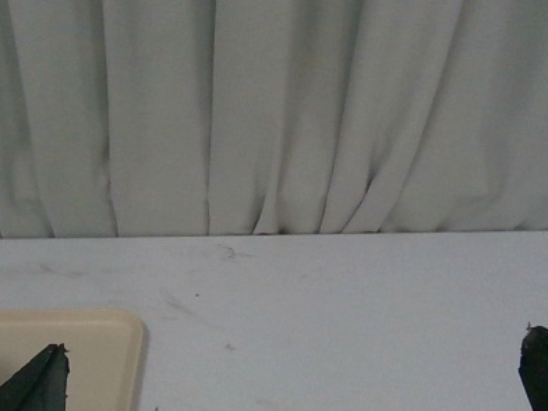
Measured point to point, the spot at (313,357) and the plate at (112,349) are 173 mm apart.
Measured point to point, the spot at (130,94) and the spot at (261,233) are 219 mm apart.
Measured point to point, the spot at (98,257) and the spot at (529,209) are 482 mm apart.
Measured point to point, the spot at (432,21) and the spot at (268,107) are 160 mm apart.
